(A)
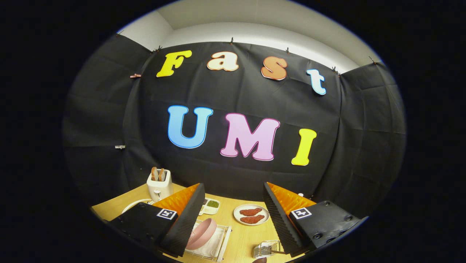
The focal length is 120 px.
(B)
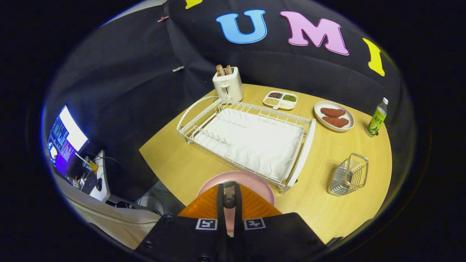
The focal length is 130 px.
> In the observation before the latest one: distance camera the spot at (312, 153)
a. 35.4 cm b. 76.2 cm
b.
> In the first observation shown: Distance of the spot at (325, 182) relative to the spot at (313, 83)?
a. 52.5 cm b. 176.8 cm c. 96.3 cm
c.
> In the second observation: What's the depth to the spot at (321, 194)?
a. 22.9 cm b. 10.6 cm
a.
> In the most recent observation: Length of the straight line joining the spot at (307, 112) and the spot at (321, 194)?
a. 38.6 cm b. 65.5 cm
a.
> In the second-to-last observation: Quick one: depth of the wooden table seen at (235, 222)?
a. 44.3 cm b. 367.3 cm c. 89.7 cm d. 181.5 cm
a.
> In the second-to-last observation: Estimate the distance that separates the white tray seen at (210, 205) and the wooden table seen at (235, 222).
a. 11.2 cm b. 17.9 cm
b.
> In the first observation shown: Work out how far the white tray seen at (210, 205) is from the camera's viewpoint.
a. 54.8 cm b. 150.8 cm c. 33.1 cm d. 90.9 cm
a.
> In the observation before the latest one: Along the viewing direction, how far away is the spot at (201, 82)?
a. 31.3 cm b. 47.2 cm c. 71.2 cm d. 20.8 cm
c.
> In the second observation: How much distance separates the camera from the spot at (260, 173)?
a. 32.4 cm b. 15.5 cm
a.
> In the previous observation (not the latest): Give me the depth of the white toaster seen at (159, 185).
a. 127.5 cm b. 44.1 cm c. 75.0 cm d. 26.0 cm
b.
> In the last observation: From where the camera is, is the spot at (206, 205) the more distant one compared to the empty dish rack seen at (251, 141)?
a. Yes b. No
b.
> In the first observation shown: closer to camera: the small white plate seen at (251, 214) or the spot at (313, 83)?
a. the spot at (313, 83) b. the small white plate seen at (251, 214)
b.
